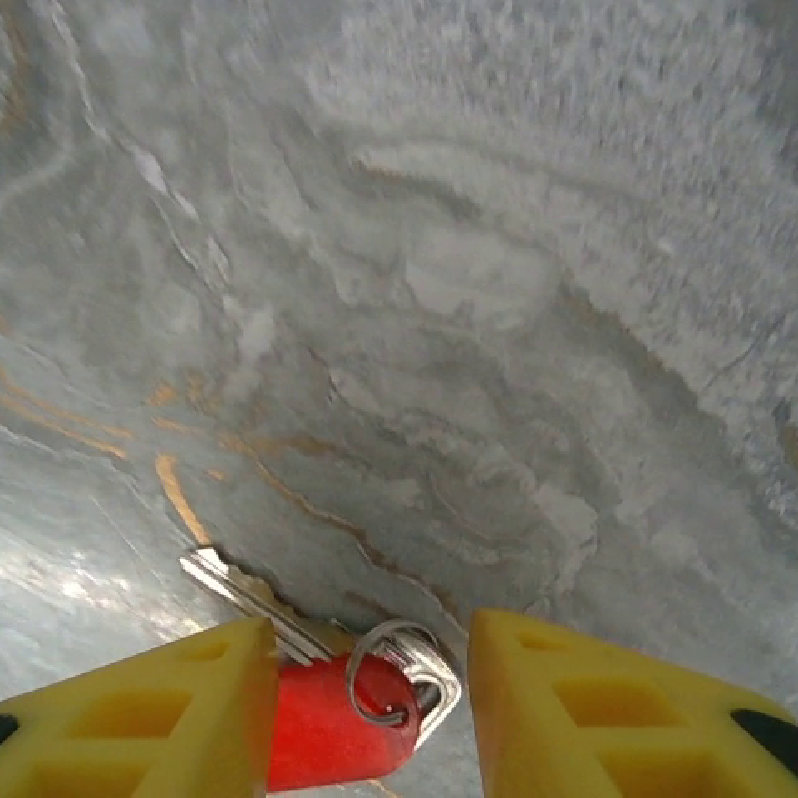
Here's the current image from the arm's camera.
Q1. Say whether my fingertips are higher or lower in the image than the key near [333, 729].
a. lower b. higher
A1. b. higher

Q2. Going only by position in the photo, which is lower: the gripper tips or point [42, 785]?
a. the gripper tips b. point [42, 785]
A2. b. point [42, 785]

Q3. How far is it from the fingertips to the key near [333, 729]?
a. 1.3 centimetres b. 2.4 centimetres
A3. b. 2.4 centimetres

